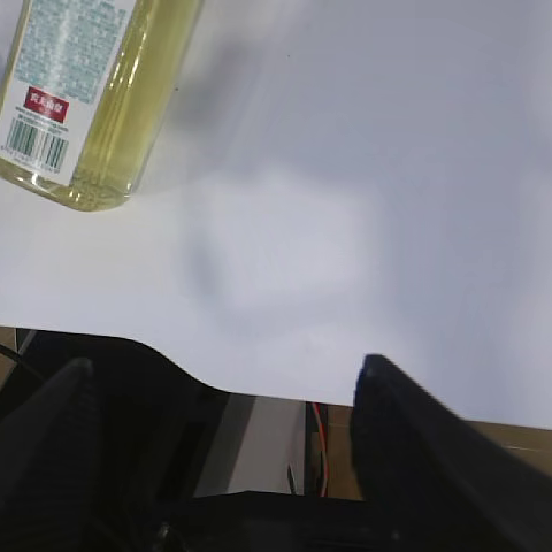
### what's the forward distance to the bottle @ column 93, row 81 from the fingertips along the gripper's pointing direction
5.3 inches

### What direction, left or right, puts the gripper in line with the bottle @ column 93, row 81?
left

